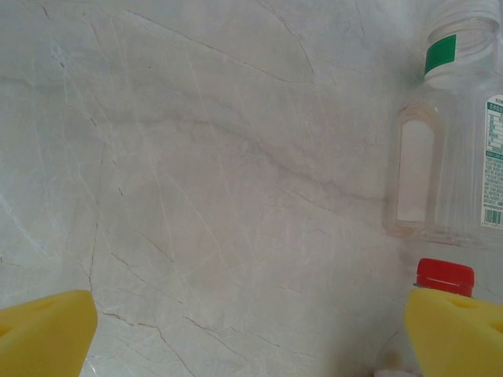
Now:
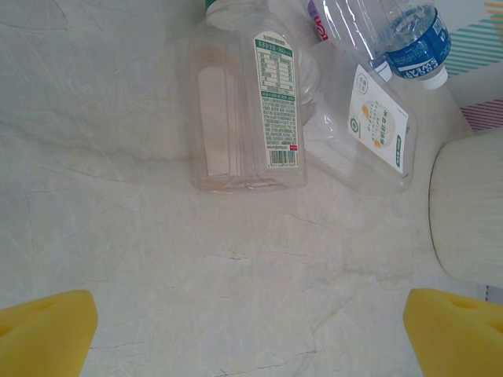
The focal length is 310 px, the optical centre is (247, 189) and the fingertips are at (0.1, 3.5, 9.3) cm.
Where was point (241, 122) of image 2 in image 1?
[456, 177]
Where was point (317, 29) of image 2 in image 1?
out of view
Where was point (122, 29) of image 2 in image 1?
[350, 84]
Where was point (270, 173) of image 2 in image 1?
[481, 231]
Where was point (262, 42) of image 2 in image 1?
[493, 104]
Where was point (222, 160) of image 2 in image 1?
[418, 208]
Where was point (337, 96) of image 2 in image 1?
out of view
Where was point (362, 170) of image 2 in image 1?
out of view
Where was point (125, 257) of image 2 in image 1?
[317, 275]
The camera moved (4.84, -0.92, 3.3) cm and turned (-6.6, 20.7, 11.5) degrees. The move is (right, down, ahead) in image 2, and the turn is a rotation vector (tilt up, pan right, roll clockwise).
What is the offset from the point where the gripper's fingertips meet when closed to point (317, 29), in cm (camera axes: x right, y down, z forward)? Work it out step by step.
Match in image 1: out of view, so can't triangulate
Estimated depth ~ 27.8 cm
Right of the camera ~ 6.4 cm
Down from the camera ~ -14.5 cm
From the fingertips = (right, down, depth) - fingertips = (6.4, -14.5, 27.8) - (0.1, 3.5, 9.3) = (6.3, -18.0, 18.5) cm
Would the fingertips close on that exact spot? no
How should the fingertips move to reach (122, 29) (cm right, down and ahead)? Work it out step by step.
Match in image 1: (350, 84)
Lens distortion: small
Corrected for the turn = (350, 84) rotated by (6.6, -20.7, -11.5) degrees = (211, 40)
Shift in x = 211 - 122 = 89 px
Pixels from centre = 211 - 247 = -36 px
Depth = (focal length * move right - pixels from centre * move ahead) / shift = (310 * 4.84 - (-36) * 3.3) / 89 = (1500.4 - (-118.8)) / 89 = 1619.2 / 89 = 18.2 cm
Right of the camera = (x - centre x) * depth / focal length = (122 - 247) * 18.2 / 310 = -7.3 cm
Down from the camera = (y - centre y) * depth / focal length = (29 - 189) * 18.2 / 310 = -9.4 cm
From the fingertips = (right, down, depth) - fingertips = (-7.3, -9.4, 18.2) - (0.1, 3.5, 9.3) = (-7.4, -12.9, 8.9) cm
Would the fingertips close on that exact spot? no
